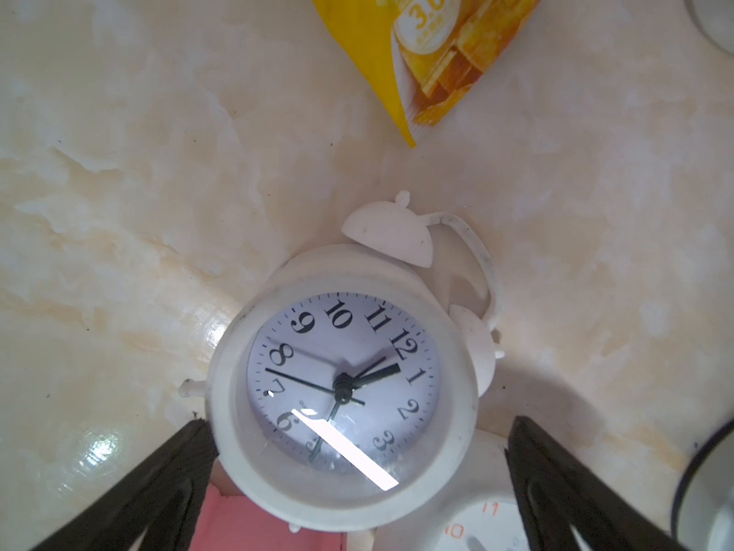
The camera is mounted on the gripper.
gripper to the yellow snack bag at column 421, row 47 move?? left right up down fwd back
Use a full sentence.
Using the gripper's own axes, the move from the fingertips to the yellow snack bag at column 421, row 47 is 0.020 m to the right, 0.101 m up and 0.047 m forward.

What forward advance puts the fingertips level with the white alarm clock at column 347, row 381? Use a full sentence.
To be level with the white alarm clock at column 347, row 381, the gripper must still advance 0.012 m.

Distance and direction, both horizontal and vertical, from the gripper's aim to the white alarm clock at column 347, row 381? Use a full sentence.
The gripper is lined up with the white alarm clock at column 347, row 381 once it moves 0.003 m to the left and 0.010 m up.

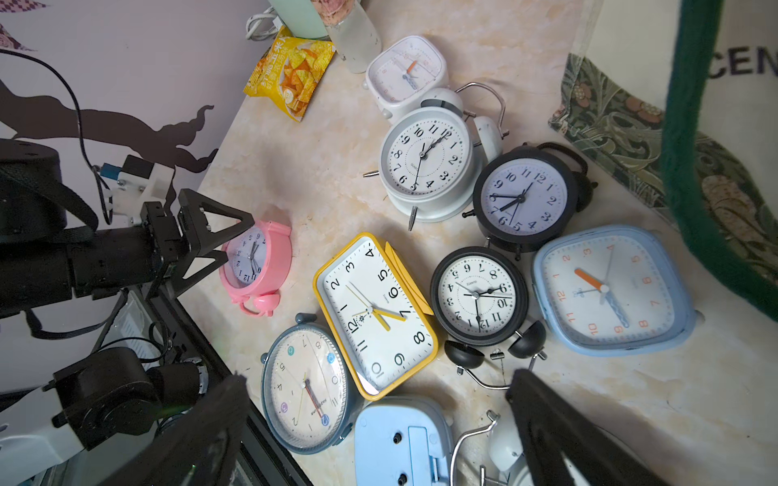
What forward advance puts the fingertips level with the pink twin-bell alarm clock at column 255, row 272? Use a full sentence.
To be level with the pink twin-bell alarm clock at column 255, row 272, the gripper must still advance 0.263 m.

